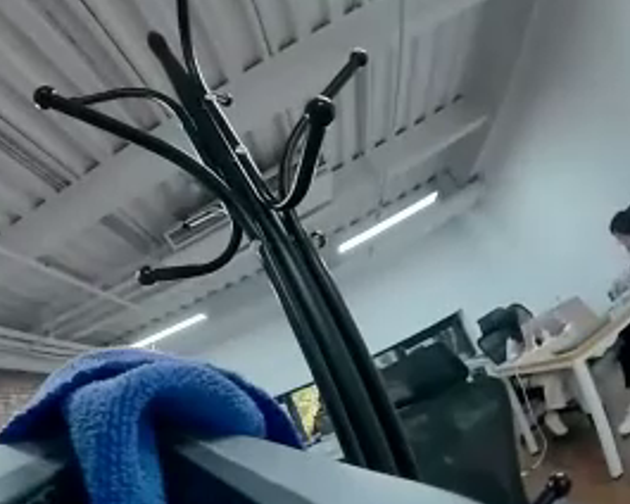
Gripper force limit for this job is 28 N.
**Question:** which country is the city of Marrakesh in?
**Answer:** Morocco

**Question:** The spot at (x=467, y=212) and the rack at (x=295, y=276): which of them is farther from the lens?
**Answer:** the spot at (x=467, y=212)

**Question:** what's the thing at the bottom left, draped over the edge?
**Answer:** a blue cloth

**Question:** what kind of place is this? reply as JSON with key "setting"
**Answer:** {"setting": "office"}

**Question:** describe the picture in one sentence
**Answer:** A tilted, low view of an office with a black coat stand in the middle, a blue cloth draped over a grey edge in front, and office chairs and a desk with a person at the right.

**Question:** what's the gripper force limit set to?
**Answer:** 28 N

